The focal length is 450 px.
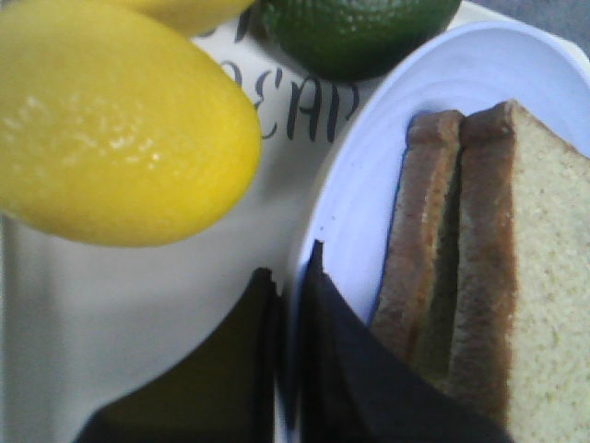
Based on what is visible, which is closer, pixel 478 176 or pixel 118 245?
pixel 118 245

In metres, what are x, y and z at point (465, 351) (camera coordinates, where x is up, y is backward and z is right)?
(-0.048, -0.146, 0.054)

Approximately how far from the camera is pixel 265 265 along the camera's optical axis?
178 millimetres

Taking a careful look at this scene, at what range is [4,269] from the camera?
12.4 centimetres

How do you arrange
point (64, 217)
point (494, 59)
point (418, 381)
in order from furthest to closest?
1. point (494, 59)
2. point (64, 217)
3. point (418, 381)

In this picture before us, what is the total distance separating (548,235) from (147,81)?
141 millimetres

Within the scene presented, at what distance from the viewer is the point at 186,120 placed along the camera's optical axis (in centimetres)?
10.6

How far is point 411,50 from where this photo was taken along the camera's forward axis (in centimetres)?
17.4

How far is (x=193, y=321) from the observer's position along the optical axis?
0.158m

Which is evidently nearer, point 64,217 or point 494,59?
point 64,217

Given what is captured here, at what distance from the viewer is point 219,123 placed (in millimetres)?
113

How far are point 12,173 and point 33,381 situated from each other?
7.0cm

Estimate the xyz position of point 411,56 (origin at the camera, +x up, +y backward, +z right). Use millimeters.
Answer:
(46, -144, 37)

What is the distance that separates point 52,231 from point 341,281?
0.090 metres

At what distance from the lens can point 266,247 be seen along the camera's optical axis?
180 millimetres

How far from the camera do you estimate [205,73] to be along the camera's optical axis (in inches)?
4.52

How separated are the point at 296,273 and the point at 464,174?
3.31 inches

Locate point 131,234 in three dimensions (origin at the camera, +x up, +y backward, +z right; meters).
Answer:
(-0.008, -0.110, -0.040)

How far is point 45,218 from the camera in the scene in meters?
0.099

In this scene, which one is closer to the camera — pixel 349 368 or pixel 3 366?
pixel 349 368

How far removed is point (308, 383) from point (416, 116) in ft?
0.383

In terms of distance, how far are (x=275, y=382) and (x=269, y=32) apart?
0.122 meters

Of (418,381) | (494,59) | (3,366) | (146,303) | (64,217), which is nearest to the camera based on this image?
(418,381)
